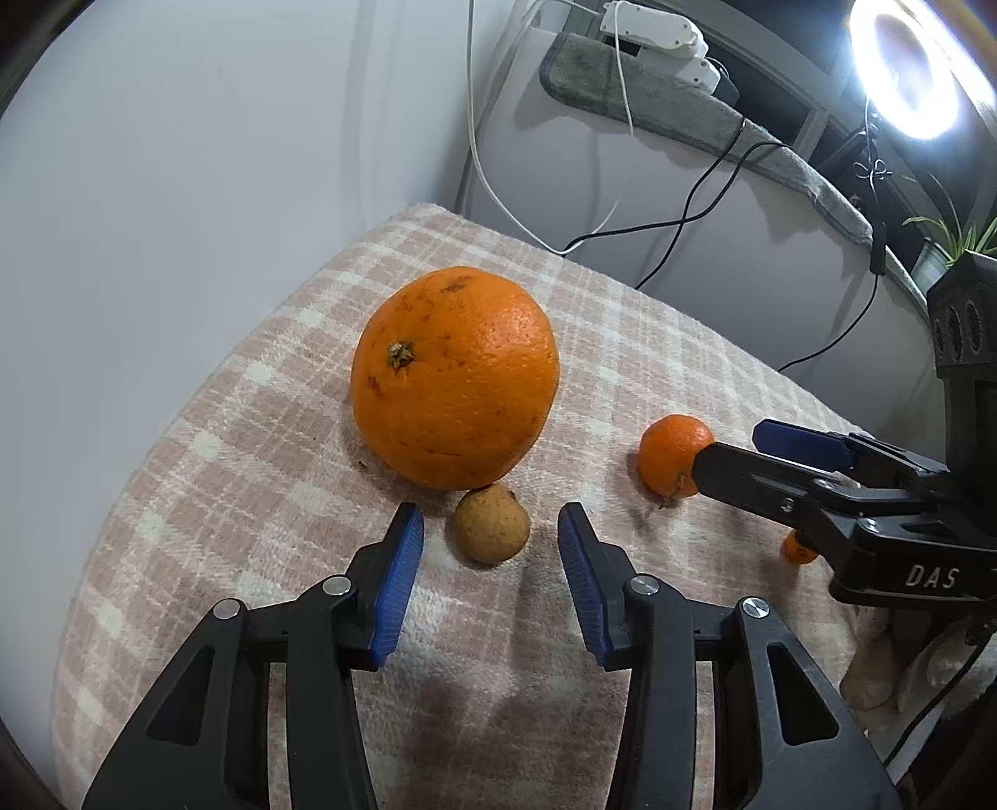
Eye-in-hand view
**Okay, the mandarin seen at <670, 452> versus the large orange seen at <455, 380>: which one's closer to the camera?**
The large orange

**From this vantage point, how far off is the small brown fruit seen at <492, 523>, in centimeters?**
11.1 centimeters

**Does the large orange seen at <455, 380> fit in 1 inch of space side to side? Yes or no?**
No

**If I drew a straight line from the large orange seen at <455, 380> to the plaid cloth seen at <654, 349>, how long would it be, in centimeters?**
18.0 centimeters

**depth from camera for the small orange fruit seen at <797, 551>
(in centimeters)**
14.8 centimeters

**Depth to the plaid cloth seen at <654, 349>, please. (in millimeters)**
232 millimeters

